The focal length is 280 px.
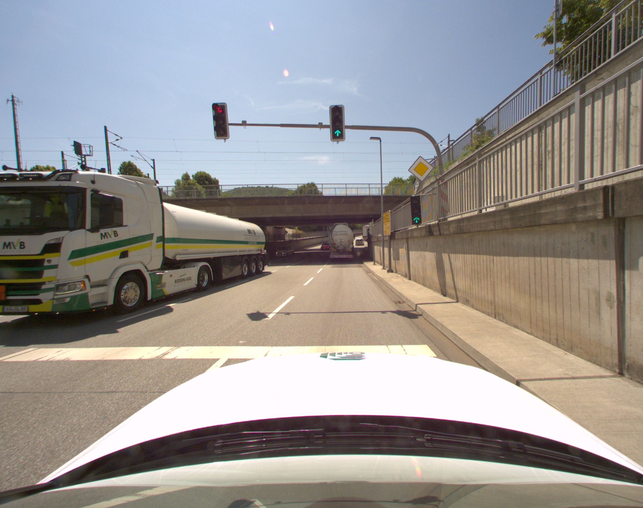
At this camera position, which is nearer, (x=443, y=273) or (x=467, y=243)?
(x=467, y=243)

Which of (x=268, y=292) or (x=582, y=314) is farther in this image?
(x=268, y=292)

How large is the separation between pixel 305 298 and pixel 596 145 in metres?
7.51

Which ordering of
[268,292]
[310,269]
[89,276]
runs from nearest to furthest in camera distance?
1. [89,276]
2. [268,292]
3. [310,269]

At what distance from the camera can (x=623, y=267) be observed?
260 centimetres

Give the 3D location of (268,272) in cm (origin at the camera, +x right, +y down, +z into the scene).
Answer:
(-359, 123, 1935)

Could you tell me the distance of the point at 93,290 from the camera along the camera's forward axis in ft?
21.9

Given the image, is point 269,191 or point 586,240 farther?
point 269,191

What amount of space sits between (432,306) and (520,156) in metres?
3.55

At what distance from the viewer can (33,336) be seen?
5845 millimetres

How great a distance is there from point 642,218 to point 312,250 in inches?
2050

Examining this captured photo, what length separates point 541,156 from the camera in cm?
373

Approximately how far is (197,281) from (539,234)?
10.1 meters

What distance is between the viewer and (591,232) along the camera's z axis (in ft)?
9.50

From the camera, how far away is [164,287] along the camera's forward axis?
854 centimetres

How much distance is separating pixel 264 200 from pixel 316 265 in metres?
8.07

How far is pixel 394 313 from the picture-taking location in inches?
255

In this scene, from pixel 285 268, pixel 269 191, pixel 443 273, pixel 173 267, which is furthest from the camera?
pixel 269 191

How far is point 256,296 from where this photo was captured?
32.0 feet

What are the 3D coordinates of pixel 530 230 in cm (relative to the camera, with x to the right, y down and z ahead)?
(310, -35, 388)

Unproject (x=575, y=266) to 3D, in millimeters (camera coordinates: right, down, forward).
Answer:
(3084, 153, 3163)

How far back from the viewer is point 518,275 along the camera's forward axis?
4301mm

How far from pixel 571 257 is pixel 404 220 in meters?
9.58
